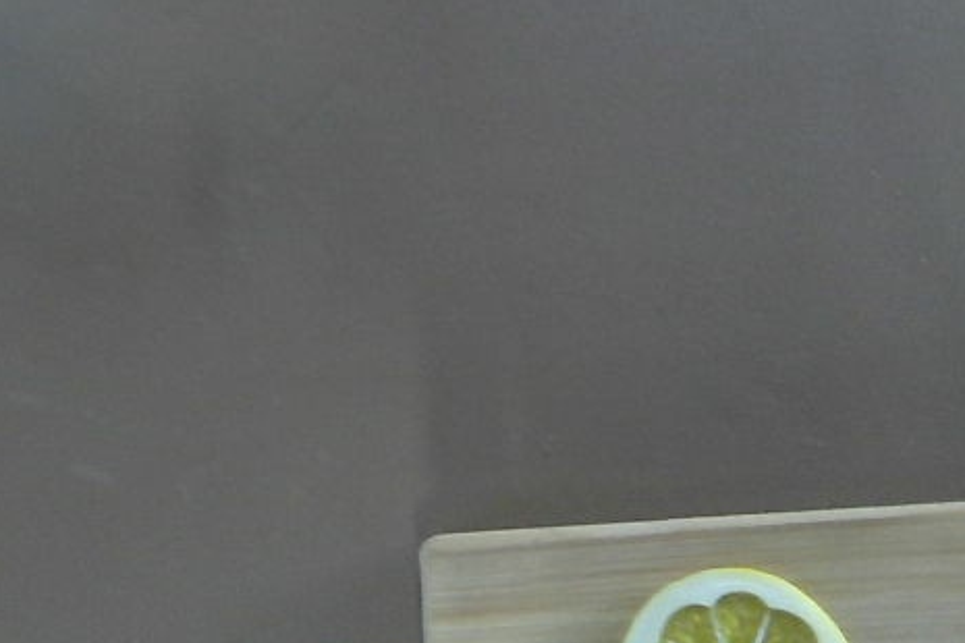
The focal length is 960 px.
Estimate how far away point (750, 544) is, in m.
0.248
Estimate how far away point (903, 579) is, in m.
0.241
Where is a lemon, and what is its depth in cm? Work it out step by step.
Location: (737, 629)
Opposite edges: (629, 630), (839, 630)
Span in pixels = 839 - 629 = 210 px
Actual span ~ 5.0 cm
Distance from the camera = focal length * actual span / span in pixels = 960 * 5.0 / 210 = 22.9 cm
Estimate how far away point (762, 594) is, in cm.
23.5
